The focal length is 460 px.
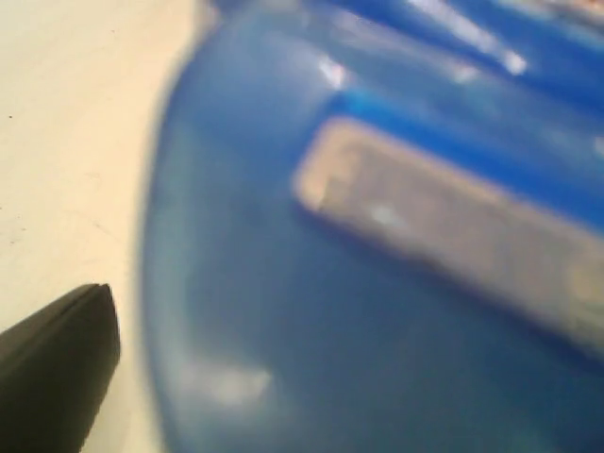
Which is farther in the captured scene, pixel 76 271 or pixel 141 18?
pixel 141 18

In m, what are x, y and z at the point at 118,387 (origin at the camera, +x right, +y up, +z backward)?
(-0.065, -0.065, -0.169)

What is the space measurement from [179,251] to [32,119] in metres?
0.128

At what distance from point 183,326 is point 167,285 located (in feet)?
0.072

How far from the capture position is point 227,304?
20.5cm

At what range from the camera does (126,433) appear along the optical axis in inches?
6.21

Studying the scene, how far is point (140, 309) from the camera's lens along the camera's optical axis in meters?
0.194

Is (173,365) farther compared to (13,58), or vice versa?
(13,58)

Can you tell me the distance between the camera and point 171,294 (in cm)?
20.1

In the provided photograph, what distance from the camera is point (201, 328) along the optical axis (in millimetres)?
193

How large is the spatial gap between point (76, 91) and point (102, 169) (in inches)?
3.19

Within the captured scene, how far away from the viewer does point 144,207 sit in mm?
238

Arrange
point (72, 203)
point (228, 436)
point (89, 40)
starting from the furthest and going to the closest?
point (89, 40) > point (72, 203) > point (228, 436)

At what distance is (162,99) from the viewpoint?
32.2cm

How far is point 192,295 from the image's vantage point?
204 millimetres

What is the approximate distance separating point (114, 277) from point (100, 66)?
19.2 cm

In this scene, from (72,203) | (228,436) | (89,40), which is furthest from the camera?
(89,40)

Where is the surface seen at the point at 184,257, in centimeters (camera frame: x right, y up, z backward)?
(-5.4, -2.4, -21.9)

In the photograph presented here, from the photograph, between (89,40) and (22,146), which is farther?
(89,40)

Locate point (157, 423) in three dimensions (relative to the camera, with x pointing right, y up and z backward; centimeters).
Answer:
(-5.0, -7.5, -16.3)

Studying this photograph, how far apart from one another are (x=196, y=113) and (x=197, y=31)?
0.479 feet

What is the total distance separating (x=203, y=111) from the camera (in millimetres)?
315

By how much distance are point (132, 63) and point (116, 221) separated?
16.8 cm
